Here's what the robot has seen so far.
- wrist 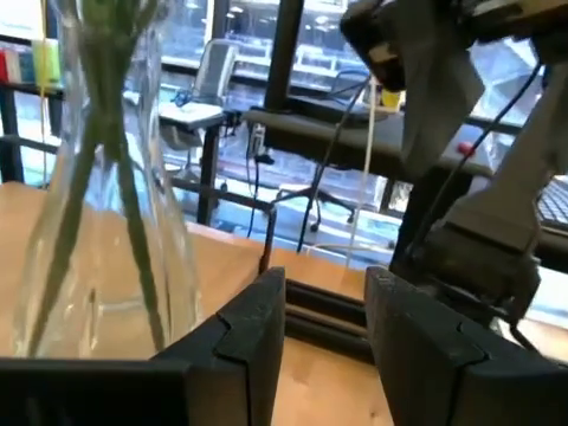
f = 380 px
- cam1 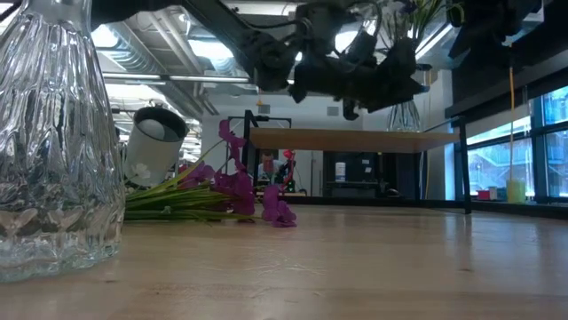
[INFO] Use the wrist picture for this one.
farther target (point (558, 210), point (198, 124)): point (198, 124)
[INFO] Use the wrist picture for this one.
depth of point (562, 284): 60 cm
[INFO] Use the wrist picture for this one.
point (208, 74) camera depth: 232 cm
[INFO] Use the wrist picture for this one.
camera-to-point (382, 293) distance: 9 cm
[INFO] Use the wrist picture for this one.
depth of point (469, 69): 17 cm
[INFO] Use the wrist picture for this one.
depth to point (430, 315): 8 cm
